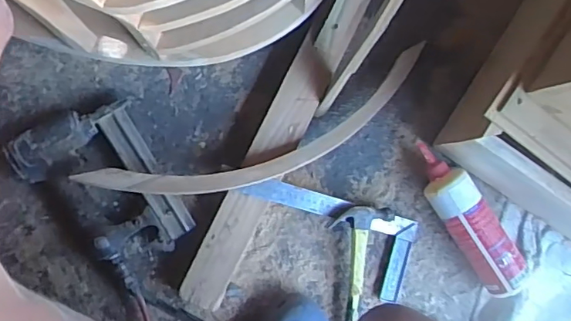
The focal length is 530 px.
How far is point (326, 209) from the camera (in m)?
0.750
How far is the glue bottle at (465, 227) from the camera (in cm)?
75.6
